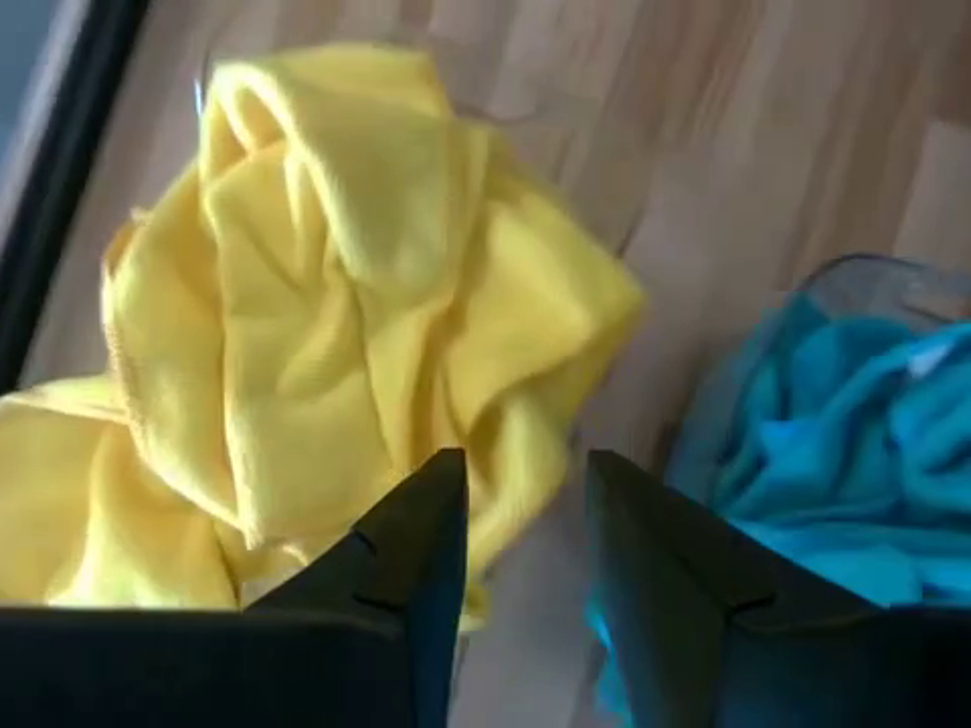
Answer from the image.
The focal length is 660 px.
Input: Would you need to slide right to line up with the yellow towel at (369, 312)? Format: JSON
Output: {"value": false}
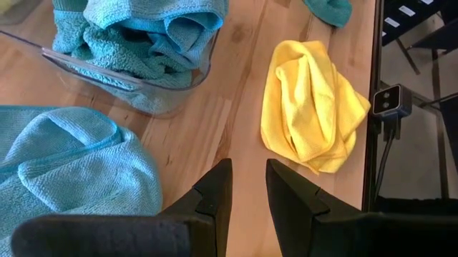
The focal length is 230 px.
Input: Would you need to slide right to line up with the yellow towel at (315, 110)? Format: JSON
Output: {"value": true}
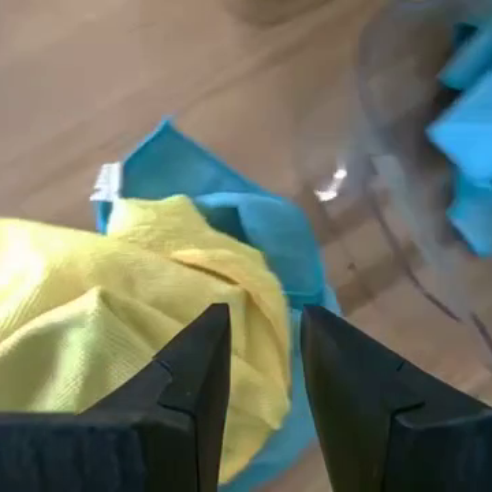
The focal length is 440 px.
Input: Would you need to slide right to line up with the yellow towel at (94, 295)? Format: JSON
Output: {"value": false}
